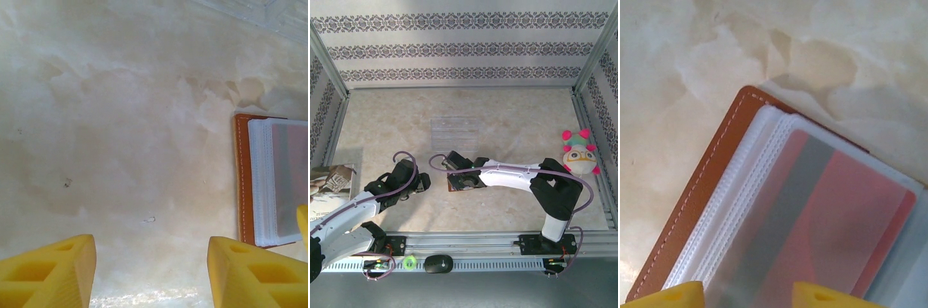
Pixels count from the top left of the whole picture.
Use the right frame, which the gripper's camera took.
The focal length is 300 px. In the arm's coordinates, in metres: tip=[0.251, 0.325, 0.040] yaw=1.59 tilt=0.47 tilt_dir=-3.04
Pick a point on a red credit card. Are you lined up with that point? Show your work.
Red credit card: pixel (847, 219)
Where the gripper would land: (750, 281)
Gap right in the picture ≈ 0.035 m
Gap up in the picture ≈ 0.023 m
Picture right, in the arm's axes = (cos(yaw), sin(yaw)) = (cos(1.59), sin(1.59)) = (-0.019, 1.000)
Picture up, in the arm's axes = (-sin(yaw), cos(yaw)) = (-1.000, -0.019)
Move = gap right × picture right + gap up × picture up = 0.035 × (-0.019, 1.000) + 0.023 × (-1.000, -0.019) = (-0.024, 0.035) m
Goal = tip + move = (0.251, 0.325) + (-0.024, 0.035) = (0.227, 0.360) m
Distance to move = √((-0.024)² + 0.035²) = 0.042 m
Lined up (within 0.02 m)? 0.042 ≥ 0.02, so no
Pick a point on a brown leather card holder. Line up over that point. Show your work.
Brown leather card holder: pixel (696, 198)
Where the gripper would land: (750, 281)
Gap right in the picture ≈ -0.022 m
Gap up in the picture ≈ 0.030 m
Picture right, in the arm's axes = (cos(yaw), sin(yaw)) = (cos(1.59), sin(1.59)) = (-0.019, 1.000)
Picture up, in the arm's axes = (-sin(yaw), cos(yaw)) = (-1.000, -0.019)
Move = gap right × picture right + gap up × picture up = -0.022 × (-0.019, 1.000) + 0.030 × (-1.000, -0.019) = (-0.030, -0.023) m
Goal = tip + move = (0.251, 0.325) + (-0.030, -0.023) = (0.221, 0.302) m
Distance to move = √((-0.030)² + (-0.023)²) = 0.038 m
Lined up already (within 0.02 m)? 0.038 ≥ 0.02, so no
